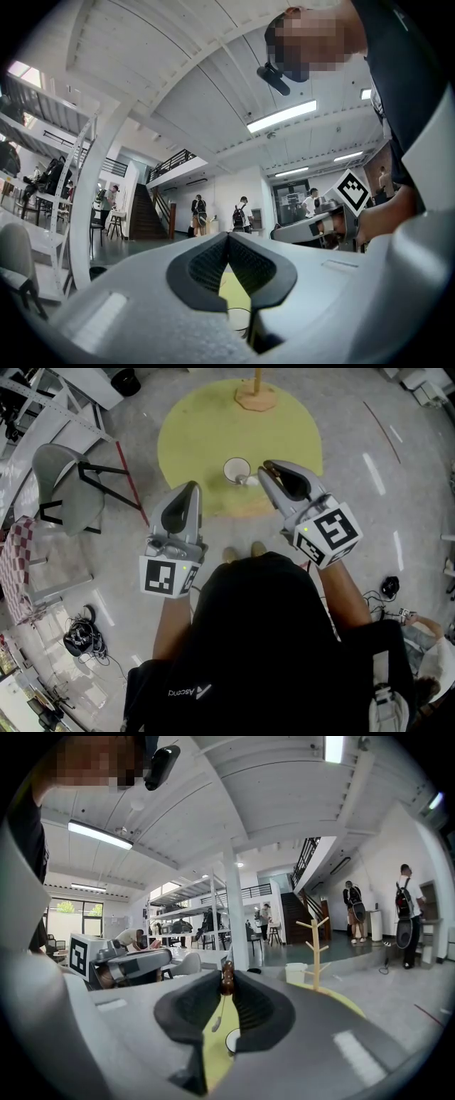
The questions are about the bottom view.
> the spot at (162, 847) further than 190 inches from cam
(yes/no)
No.
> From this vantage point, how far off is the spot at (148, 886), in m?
3.524 metres.
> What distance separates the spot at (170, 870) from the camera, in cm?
291.6 centimetres.
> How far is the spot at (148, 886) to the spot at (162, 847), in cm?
222.3 centimetres.
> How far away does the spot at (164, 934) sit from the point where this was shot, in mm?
2178 millimetres.
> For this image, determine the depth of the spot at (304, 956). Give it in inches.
80.5 inches.
